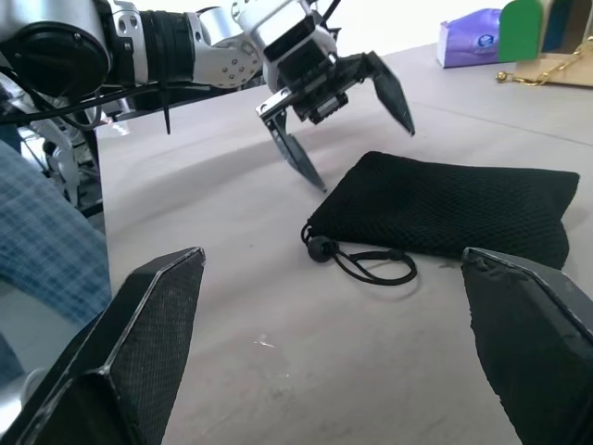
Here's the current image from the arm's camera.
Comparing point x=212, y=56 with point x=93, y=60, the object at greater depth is point x=212, y=56.
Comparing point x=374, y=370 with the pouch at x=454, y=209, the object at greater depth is the pouch at x=454, y=209.
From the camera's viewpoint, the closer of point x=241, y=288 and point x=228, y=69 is point x=241, y=288.
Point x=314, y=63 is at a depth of 0.277 m.
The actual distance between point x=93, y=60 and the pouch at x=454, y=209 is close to 0.264 m.
